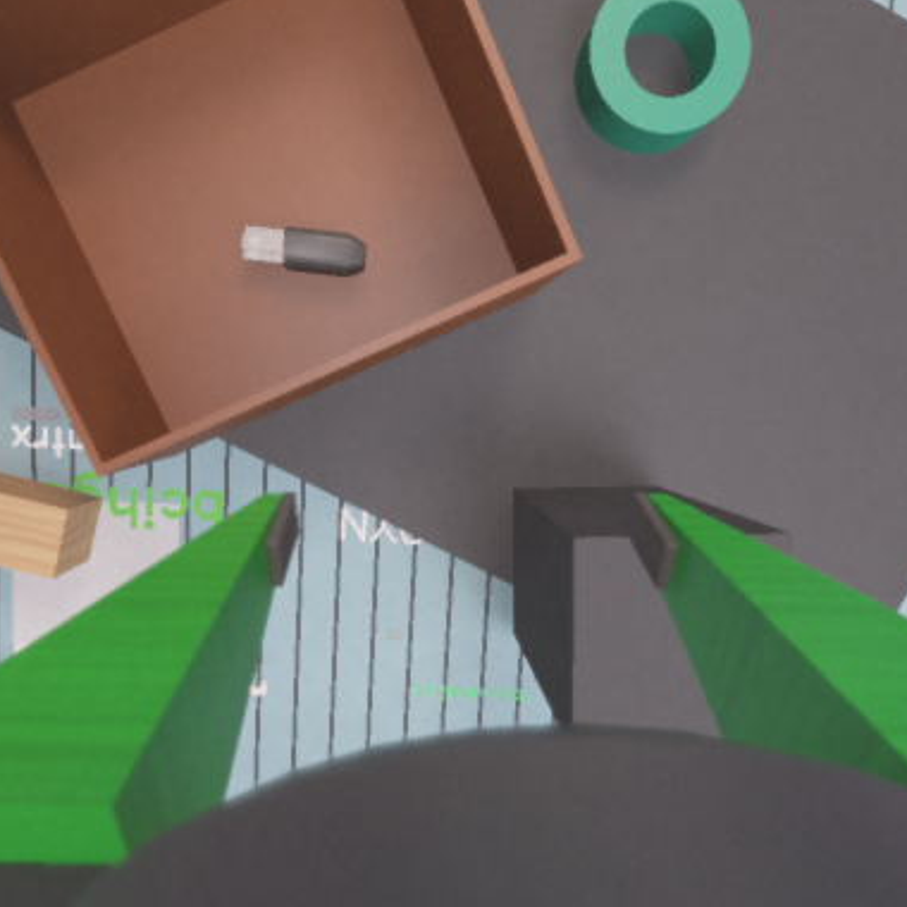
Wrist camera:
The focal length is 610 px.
If the hand keeps moving straight where it points, how far until the fingertips are level with the plug?
=> Roughly 13.2cm
would 30cm of forward travel leave the gripper short of the roll of tape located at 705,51
=> No
Determine the lateral and vertical displacement of the end effector required to align it with the bin located at 206,146 in the end effector's frame.
=> 8.7cm to the left, 5.8cm up
Along the gripper's pointing direction, how far is the fingertip plane from the block located at 605,609?
=> Roughly 3.2cm
Is the plug located on the left relative to the gripper in this image?
=> Yes
